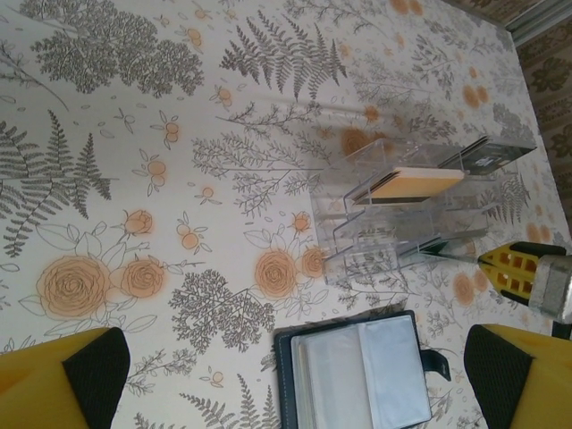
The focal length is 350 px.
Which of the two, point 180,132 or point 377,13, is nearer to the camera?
point 180,132

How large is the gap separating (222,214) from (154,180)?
5.8 centimetres

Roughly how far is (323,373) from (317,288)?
2.78 inches

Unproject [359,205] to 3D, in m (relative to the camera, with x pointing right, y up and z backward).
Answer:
(0.059, 0.008, -0.293)

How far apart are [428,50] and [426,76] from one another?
0.050 m

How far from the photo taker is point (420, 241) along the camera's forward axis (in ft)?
1.139

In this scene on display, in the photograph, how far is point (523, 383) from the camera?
7.1 centimetres

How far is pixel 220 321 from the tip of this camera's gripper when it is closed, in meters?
0.184

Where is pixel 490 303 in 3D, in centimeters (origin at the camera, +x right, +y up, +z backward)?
(25.9, -11.4, -44.4)

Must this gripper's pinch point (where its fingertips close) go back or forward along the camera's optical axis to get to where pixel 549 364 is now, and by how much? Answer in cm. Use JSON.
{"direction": "back", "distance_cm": 2.7}

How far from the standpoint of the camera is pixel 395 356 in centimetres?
32.7

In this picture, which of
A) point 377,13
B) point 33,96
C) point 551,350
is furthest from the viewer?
point 377,13

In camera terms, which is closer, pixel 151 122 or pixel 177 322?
pixel 177 322

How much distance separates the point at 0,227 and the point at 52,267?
37 millimetres

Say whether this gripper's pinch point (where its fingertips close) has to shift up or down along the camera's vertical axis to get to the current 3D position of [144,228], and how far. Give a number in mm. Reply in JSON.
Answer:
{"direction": "up", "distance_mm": 25}

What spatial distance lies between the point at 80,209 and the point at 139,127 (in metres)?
0.076

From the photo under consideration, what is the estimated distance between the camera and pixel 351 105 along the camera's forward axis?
39.3cm

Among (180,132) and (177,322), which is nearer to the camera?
(177,322)

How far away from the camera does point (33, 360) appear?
0.072 m

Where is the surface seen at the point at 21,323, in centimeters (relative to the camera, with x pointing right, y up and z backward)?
(-15.8, -6.4, -20.3)

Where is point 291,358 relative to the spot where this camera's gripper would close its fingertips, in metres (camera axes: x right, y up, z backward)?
(0.000, -0.082, -0.186)

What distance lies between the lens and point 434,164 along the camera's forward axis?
288 millimetres

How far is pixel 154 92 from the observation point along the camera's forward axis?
0.277 meters

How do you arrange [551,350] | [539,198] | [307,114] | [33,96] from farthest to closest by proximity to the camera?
[539,198], [307,114], [33,96], [551,350]

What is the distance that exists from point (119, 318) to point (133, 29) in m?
0.225

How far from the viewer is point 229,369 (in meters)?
0.259

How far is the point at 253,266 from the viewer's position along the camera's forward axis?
0.287 m
